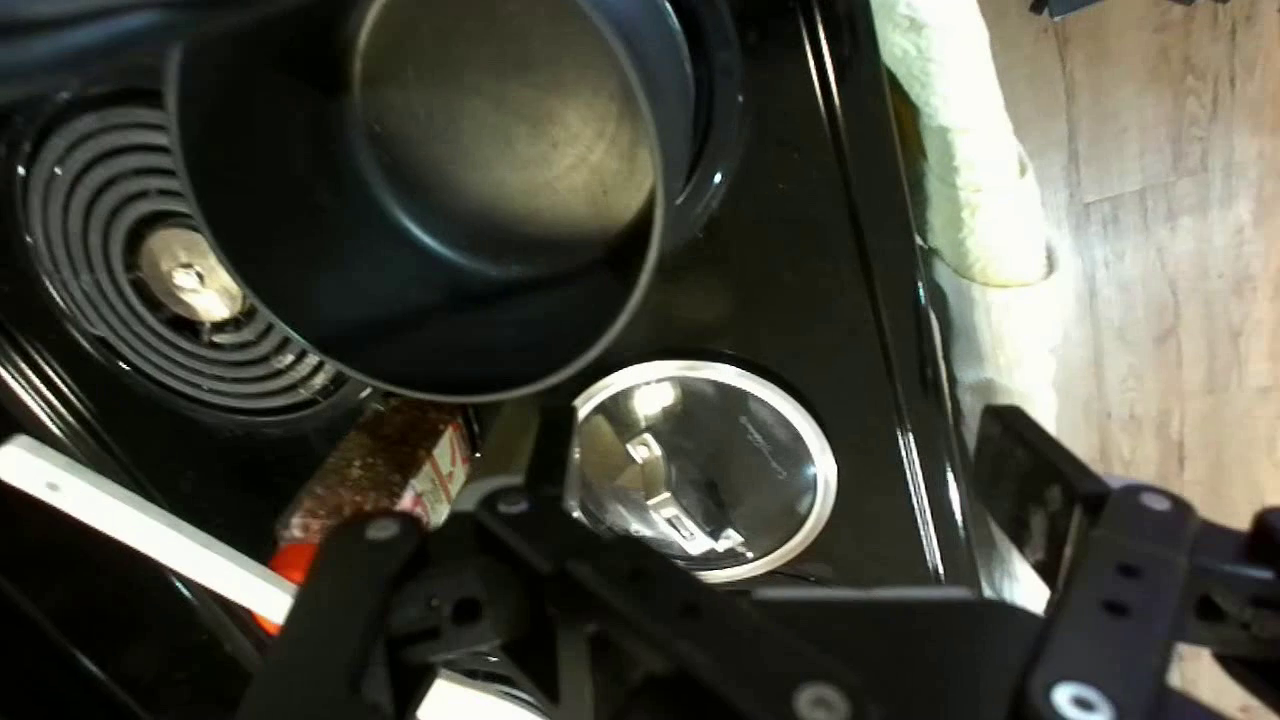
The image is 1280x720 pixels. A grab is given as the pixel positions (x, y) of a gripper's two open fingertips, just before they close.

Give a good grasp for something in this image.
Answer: [[643, 507], [722, 475]]

